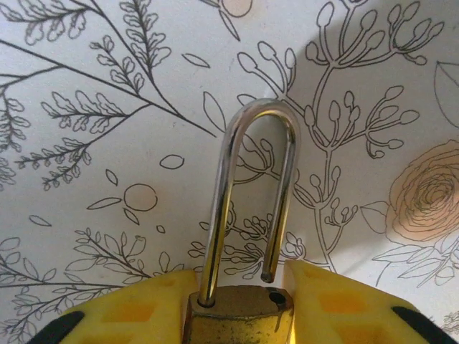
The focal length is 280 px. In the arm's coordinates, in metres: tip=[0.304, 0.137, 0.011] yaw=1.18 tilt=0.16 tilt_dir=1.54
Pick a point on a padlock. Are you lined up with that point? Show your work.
Padlock: at (238, 319)
Where the gripper would land: (235, 278)
Error right in the image ≈ -0.002 m
Error up in the image ≈ 0.006 m (measured parallel to the ground, though from here the point appears below the landing spot)
Image right, in the arm's axes = (cos(yaw), sin(yaw)) = (cos(1.18), sin(1.18)) = (0.381, 0.925)
Image up, in the arm's axes = (-sin(yaw), cos(yaw)) = (-0.925, 0.381)
Move = error right * image right + error up * image up = -0.002 * (0.381, 0.925) + 0.006 * (-0.925, 0.381) = (-0.006, 0.000) m
Target = tip + move = (0.304, 0.137) + (-0.006, 0.000) = (0.298, 0.137) m
Length of the move = sqrt((-0.006)^2 + 0.000^2) = 0.006 m
Lined up (within 0.02 m)? 0.006 < 0.02, so yes
